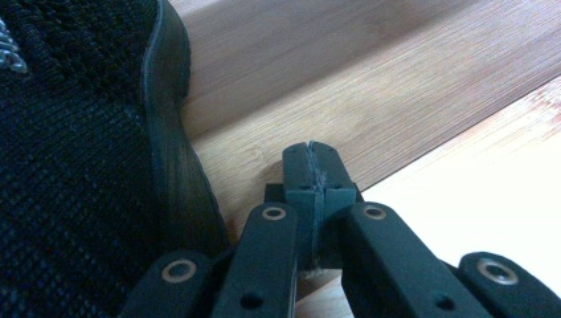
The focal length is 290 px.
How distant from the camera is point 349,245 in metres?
0.071

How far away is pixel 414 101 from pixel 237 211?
0.090 metres

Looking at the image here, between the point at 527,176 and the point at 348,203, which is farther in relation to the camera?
the point at 527,176

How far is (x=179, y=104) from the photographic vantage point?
0.467ft

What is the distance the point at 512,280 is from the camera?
0.174ft

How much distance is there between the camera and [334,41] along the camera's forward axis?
5.97 inches

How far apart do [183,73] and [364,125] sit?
0.311 feet

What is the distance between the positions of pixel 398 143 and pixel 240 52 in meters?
0.097

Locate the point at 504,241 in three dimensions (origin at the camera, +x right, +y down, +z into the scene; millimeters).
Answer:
(78, 29, 99)

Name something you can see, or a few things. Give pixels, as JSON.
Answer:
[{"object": "black knit shoe", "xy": [72, 153]}]

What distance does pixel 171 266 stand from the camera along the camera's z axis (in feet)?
0.188

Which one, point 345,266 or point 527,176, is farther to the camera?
point 527,176

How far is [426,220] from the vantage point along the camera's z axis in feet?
0.345

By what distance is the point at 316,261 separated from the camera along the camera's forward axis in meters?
0.084

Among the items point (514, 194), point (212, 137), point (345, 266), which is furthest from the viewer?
point (212, 137)

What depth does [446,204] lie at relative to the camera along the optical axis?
0.107 meters

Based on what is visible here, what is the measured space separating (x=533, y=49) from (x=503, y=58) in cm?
1.4

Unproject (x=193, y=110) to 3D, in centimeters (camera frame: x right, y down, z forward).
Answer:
(-4.3, -2.4, 14.3)
